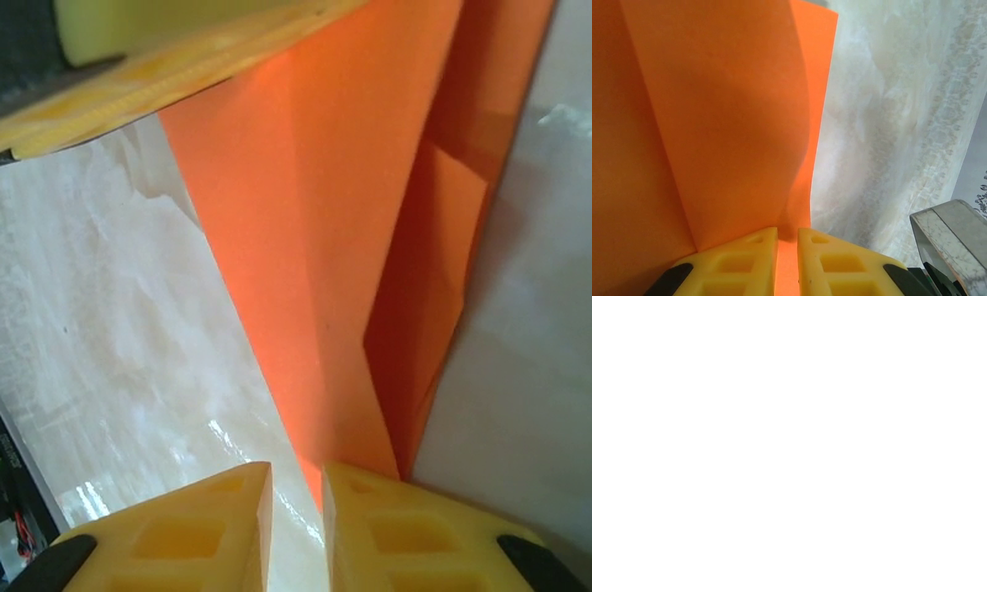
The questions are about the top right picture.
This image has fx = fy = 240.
Prompt: to reach the paper at (728, 123) do the jaws go right? Reply YES or NO.
Response: NO

Prompt: Report the paper at (728, 123)'s offset above or below the gripper's aim line in the end effector's frame. A rough figure will do.
Response: up by 5 cm

